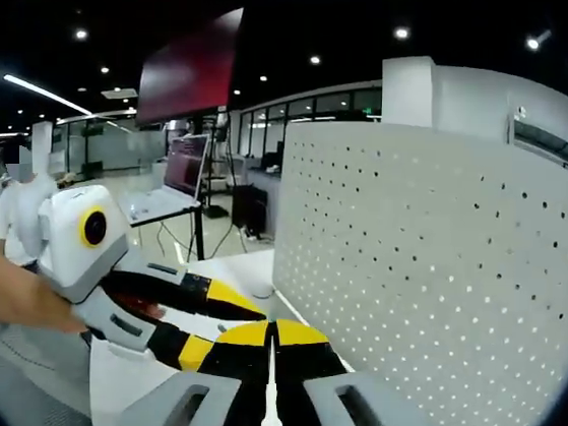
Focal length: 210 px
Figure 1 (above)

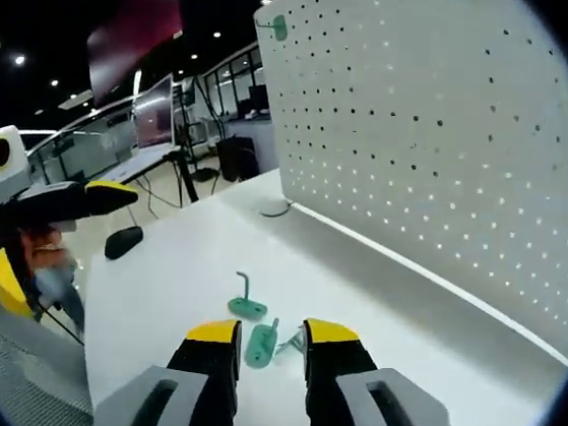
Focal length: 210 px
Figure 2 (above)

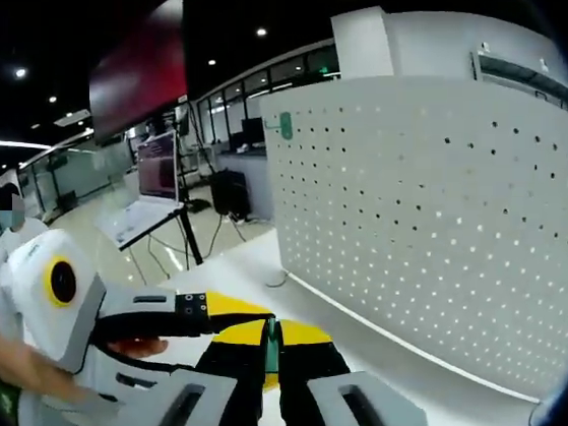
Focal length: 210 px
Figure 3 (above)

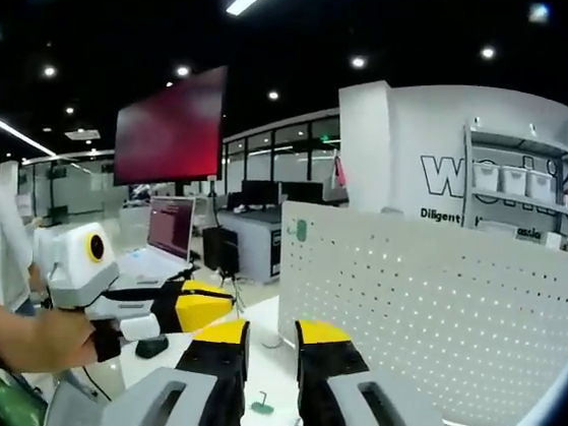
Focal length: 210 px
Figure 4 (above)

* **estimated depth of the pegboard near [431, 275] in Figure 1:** 0.184 metres
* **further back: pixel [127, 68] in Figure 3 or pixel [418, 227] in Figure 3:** pixel [127, 68] in Figure 3
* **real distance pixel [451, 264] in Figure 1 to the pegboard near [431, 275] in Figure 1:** 0.027 metres
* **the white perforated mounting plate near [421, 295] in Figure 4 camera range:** 0.260 metres
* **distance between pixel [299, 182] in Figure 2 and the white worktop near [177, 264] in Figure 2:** 0.240 metres
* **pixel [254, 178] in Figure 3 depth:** 2.432 metres
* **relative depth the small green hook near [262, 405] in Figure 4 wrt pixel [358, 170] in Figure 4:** -2.273 metres
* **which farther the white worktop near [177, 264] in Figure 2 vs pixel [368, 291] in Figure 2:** the white worktop near [177, 264] in Figure 2
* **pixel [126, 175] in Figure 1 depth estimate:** 4.561 metres
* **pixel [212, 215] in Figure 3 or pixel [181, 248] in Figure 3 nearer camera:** pixel [181, 248] in Figure 3
